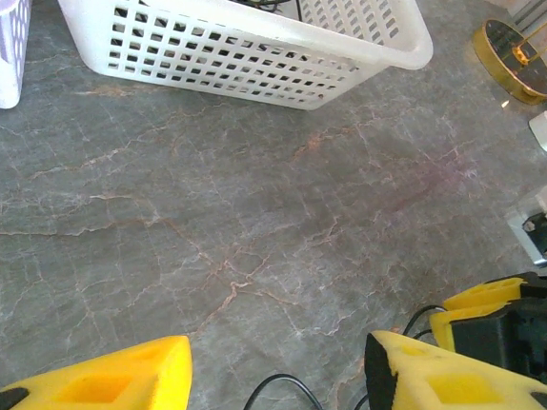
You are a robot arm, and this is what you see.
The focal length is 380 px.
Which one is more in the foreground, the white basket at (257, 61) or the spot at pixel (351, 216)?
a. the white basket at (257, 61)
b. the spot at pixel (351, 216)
a
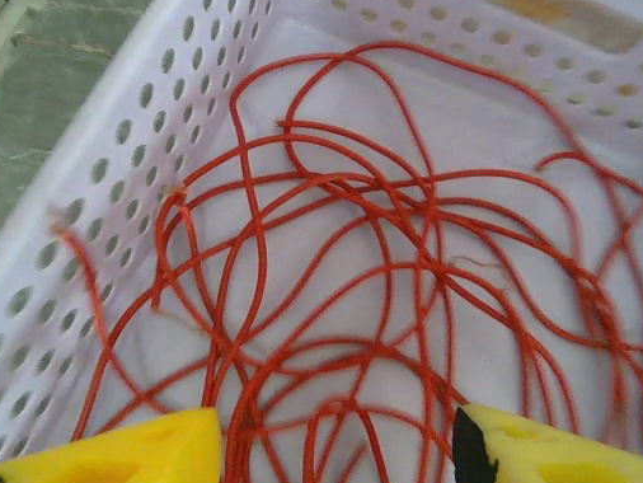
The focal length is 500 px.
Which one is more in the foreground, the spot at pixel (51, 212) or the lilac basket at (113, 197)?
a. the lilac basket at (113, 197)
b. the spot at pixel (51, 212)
b
